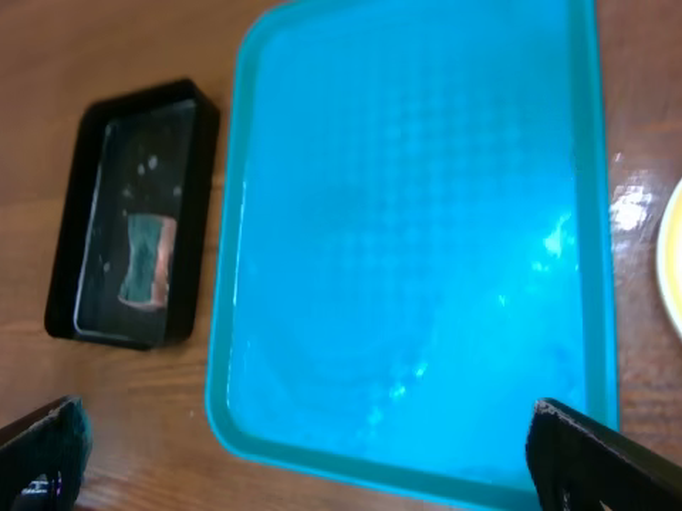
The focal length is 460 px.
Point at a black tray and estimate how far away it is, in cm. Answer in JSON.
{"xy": [121, 298], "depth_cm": 48.0}
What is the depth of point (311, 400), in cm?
36.4
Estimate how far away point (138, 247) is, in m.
0.469
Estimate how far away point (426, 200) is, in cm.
34.7
